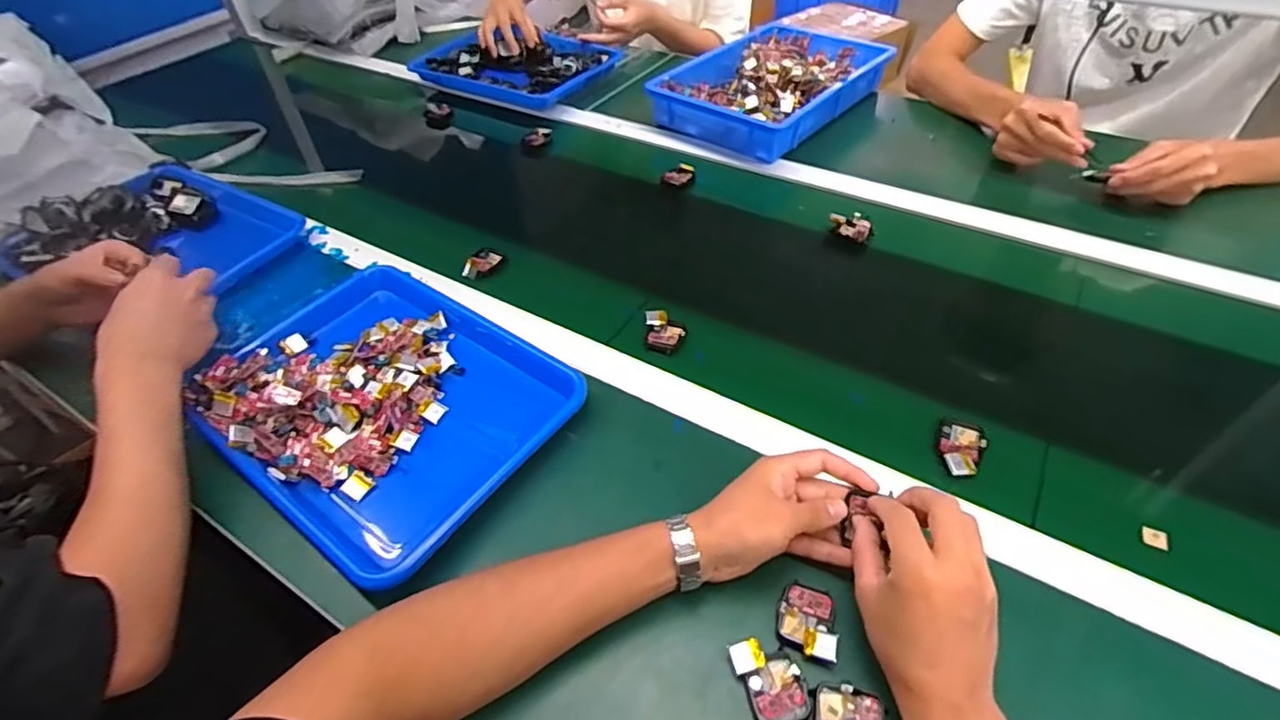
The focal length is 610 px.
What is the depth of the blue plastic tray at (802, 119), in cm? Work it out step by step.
Opposite edges: (686, 135), (880, 43)
Actual size ≈ 34.7 cm
Apparent size = √((880 − 686)² + (135 − 43)²) = 215 px
Depth = focal length × actual size / apparent size = 610 × 34.7 / 215 = 98.5 cm
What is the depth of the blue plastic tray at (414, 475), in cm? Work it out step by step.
Opposite edges: (470, 309), (273, 509)
Actual size ≈ 27.5 cm
Apparent size = √((470 − 273)² + (509 − 309)²) = 281 px
Depth = focal length × actual size / apparent size = 610 × 27.5 / 281 = 59.7 cm
